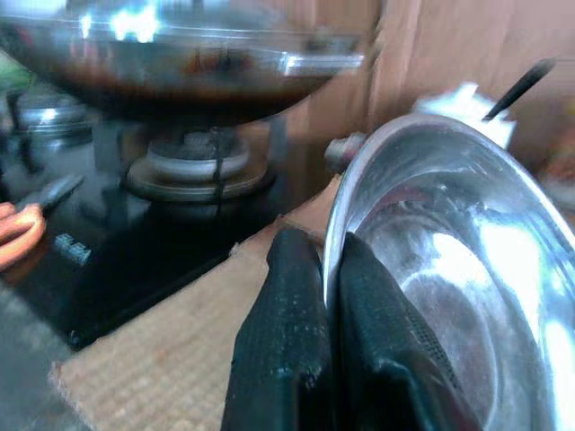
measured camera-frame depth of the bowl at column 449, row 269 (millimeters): 160
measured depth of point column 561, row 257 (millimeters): 154
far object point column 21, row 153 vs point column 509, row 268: point column 21, row 153
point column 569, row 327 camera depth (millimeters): 153
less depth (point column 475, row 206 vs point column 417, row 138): point column 417, row 138
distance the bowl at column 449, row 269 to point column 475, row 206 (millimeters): 31
